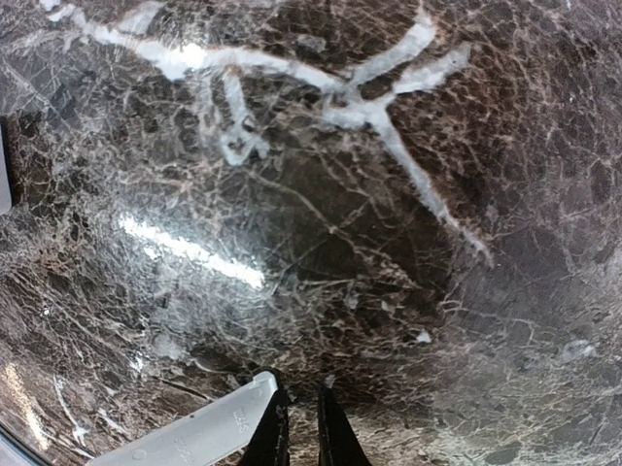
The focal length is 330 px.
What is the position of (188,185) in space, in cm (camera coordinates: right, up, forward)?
(-2.8, 1.2, 7.7)

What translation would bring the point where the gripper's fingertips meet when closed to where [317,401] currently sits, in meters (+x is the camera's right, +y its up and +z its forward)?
(0.004, -0.001, 0.002)

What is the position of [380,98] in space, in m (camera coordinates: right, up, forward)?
(0.016, 0.028, 0.063)

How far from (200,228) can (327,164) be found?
1.38 inches

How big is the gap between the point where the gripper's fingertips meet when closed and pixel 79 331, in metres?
0.088

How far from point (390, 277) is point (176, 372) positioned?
7.8 centimetres

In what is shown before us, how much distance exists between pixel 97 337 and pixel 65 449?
0.164 m

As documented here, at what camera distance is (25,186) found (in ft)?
0.284

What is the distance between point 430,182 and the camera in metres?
0.068

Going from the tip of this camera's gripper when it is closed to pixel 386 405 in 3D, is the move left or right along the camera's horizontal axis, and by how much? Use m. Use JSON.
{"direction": "right", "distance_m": 0.026}

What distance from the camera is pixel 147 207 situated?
0.081m

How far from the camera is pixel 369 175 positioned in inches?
2.73

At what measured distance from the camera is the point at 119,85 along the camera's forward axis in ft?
0.231

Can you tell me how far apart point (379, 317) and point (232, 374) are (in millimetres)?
50

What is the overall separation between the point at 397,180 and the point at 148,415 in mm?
131

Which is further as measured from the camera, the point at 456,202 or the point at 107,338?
the point at 107,338

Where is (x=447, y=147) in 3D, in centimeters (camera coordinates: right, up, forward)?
(3.1, 1.8, 6.4)

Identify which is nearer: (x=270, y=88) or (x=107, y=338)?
(x=270, y=88)

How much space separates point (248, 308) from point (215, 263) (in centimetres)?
1.5

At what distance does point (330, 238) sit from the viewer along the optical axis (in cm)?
7.6

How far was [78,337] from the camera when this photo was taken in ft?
0.350

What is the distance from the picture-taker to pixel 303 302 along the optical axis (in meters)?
0.083

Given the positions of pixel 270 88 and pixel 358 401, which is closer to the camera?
pixel 270 88

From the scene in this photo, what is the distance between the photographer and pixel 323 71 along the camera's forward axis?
0.063m

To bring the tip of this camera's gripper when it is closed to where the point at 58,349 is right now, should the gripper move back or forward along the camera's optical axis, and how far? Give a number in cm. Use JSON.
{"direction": "forward", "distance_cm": 2.0}
